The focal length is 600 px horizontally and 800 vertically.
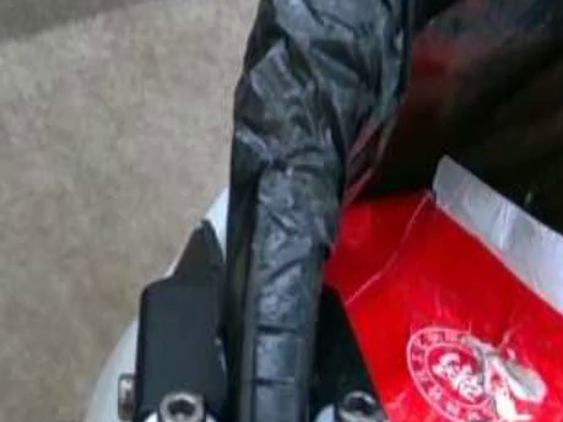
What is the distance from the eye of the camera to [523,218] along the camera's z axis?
221 millimetres

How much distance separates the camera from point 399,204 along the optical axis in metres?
0.242

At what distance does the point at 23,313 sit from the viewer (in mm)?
455

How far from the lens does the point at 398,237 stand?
0.238 metres

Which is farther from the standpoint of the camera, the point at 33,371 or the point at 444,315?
the point at 33,371

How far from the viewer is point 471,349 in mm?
217

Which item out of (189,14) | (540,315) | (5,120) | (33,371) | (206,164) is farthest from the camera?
(189,14)

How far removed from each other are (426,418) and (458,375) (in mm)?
19

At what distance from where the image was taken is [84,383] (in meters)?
0.456

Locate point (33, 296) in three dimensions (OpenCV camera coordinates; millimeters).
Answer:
(-202, 52, 466)

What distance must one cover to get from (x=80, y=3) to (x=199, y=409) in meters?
0.604

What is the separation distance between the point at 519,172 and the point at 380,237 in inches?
1.99

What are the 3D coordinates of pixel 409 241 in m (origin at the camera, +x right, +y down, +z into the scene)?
(0.047, 0.009, 0.237)

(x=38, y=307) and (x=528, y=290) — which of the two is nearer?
(x=528, y=290)

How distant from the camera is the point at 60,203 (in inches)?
20.27

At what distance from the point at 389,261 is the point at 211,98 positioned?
448mm

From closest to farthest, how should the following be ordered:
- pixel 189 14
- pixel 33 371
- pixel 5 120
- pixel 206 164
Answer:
1. pixel 33 371
2. pixel 5 120
3. pixel 206 164
4. pixel 189 14

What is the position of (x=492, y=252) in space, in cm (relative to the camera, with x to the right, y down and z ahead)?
(7.2, 1.1, 22.7)

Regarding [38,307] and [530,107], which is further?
[38,307]

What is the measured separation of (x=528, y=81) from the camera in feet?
0.717

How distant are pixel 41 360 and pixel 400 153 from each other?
0.333 metres

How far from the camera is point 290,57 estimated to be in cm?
12.2

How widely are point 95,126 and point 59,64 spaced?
6.4 cm
